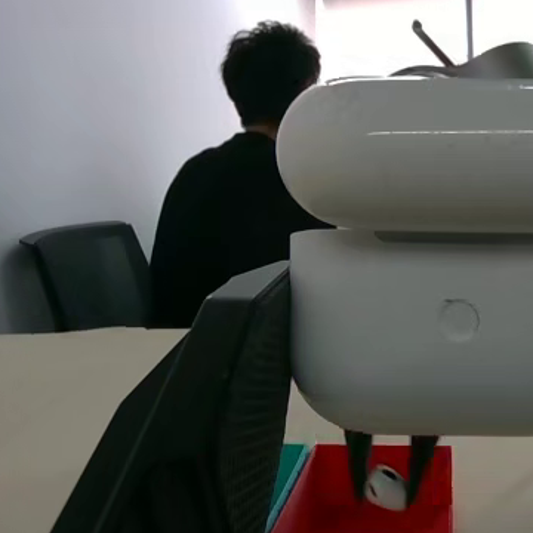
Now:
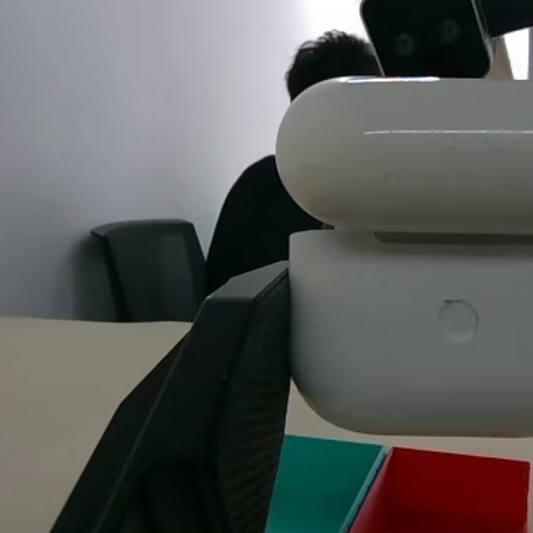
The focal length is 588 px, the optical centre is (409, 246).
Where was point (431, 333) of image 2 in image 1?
moved
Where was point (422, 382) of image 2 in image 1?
moved
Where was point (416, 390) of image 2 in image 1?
moved
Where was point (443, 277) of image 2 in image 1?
moved
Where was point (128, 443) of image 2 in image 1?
on the gripper
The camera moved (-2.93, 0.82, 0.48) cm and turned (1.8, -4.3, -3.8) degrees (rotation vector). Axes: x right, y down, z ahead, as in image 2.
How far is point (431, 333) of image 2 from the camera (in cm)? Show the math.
Match in image 1: it moved, so can't triangulate
Estimated depth ≈ 8.5 cm
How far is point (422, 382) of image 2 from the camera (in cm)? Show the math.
Match in image 1: it moved, so can't triangulate
Estimated depth ≈ 8.5 cm
